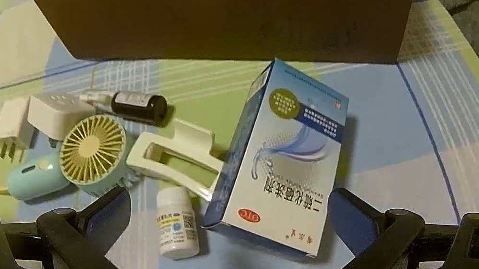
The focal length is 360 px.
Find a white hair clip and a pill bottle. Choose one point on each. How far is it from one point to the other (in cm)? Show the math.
White hair clip: pixel (172, 153), depth ≈ 26.9 cm
Pill bottle: pixel (175, 226), depth ≈ 23.1 cm
Offset across the image ≈ 4.6 cm
Depth offset = 26.9 - 23.1 = 3.8 cm
Total distance = sqrt(offset across the image^2 + depth offset^2) = sqrt(4.6^2 + 3.8^2) = 6.0 cm
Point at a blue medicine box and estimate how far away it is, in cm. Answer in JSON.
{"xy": [283, 157], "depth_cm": 21.4}
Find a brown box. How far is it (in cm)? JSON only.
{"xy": [230, 6], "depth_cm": 28.0}
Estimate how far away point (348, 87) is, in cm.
29.8
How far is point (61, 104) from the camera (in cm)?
29.4
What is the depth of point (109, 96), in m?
0.311
